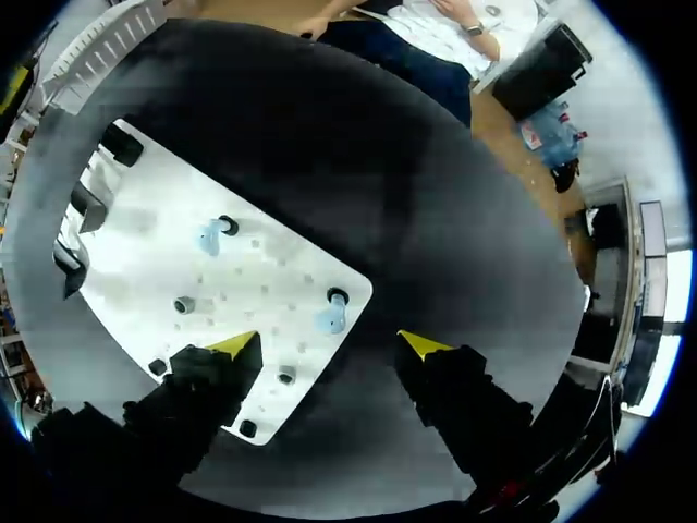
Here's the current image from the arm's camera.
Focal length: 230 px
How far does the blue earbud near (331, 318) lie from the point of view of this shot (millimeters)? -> About 109mm.
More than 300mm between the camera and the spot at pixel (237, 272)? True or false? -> false
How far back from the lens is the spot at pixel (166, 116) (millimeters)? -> Close to 138mm.
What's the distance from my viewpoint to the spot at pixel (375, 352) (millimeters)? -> About 152mm.
